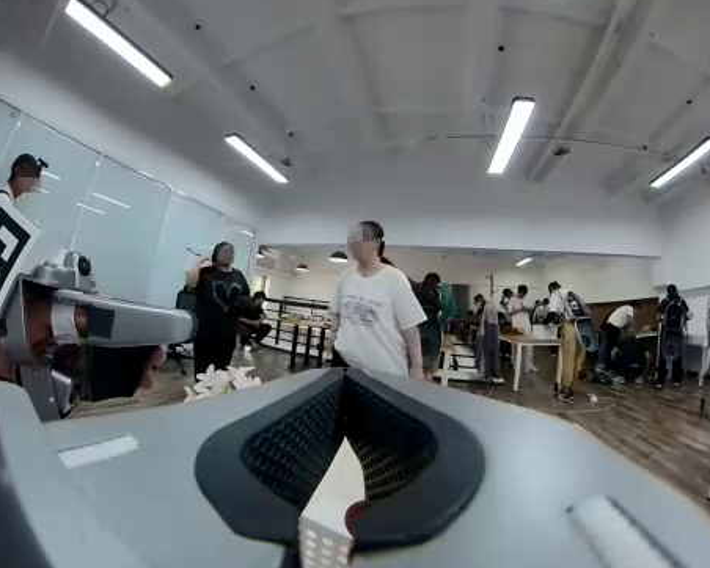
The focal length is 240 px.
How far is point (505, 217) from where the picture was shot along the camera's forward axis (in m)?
3.27

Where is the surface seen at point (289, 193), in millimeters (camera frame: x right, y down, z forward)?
(-1324, -1804, 4442)

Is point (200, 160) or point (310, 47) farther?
point (200, 160)

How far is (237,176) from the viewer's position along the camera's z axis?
12.125ft

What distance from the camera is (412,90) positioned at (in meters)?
2.18

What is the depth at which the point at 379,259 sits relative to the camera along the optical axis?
134.3 cm

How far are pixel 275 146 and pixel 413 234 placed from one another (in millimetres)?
2701

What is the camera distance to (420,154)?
3.41 metres

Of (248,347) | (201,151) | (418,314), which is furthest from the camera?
(248,347)

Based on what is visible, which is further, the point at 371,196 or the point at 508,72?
the point at 371,196

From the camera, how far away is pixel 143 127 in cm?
196.5

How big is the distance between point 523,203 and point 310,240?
3687 millimetres

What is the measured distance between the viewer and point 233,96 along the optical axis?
7.036 ft

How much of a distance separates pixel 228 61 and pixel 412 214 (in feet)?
11.08

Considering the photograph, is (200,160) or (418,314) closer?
(418,314)

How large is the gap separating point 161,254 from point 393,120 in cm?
361.3

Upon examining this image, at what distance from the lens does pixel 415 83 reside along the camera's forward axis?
6.802 feet

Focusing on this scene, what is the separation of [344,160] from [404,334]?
3.63 m

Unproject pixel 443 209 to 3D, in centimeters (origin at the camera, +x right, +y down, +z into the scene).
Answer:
(144.4, -117.3, 356.8)

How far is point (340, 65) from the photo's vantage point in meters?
1.91

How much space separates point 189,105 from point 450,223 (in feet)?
14.17

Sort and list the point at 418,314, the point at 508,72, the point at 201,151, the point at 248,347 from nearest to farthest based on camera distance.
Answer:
the point at 418,314 → the point at 508,72 → the point at 201,151 → the point at 248,347

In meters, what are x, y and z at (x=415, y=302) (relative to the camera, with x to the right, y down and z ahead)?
(0.312, 0.097, 1.219)
